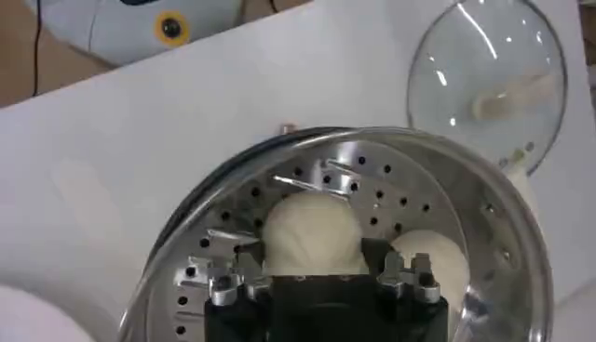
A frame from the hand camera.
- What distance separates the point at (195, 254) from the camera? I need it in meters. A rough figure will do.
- Roughly 0.22 meters from the viewpoint.
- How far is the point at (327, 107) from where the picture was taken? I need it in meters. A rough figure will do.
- Estimated at 0.39 meters.
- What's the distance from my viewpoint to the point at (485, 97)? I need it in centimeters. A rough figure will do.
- Around 41 centimeters.
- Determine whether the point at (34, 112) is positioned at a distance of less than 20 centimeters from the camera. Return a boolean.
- False
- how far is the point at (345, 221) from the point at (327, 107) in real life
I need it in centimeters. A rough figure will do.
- It's about 22 centimeters.
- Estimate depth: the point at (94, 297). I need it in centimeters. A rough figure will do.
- 34 centimeters or so.
